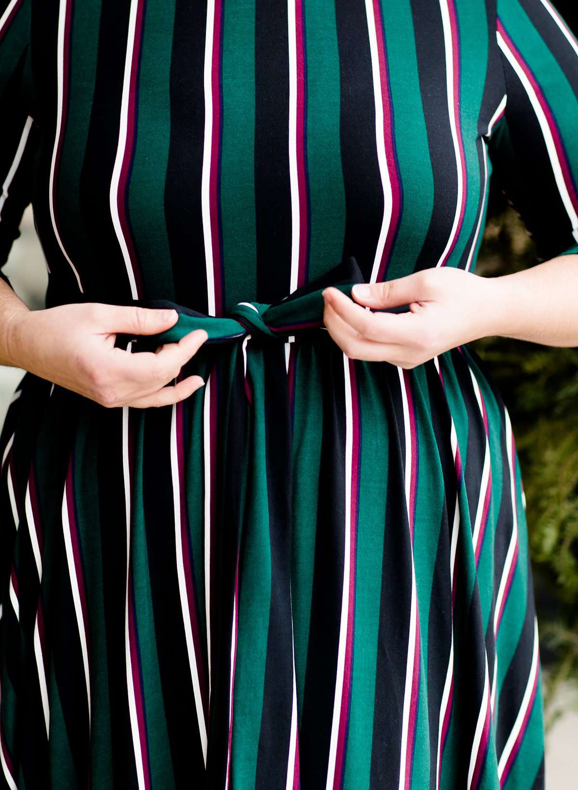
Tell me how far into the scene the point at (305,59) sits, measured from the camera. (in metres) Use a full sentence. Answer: In camera coordinates, the point at (305,59) has a depth of 0.828 m.
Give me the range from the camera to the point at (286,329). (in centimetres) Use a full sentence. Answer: The point at (286,329) lies at roughly 82.6 cm from the camera.
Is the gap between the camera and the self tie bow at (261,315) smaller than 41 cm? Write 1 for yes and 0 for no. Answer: 0
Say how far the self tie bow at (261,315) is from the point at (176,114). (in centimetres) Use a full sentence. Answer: Going straight from the self tie bow at (261,315) to the point at (176,114) covers 18.0 cm.
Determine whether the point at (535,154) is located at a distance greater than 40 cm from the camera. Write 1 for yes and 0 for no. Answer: 1
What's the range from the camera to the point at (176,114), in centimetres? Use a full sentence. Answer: Looking through the camera, the point at (176,114) is about 82.8 cm away.
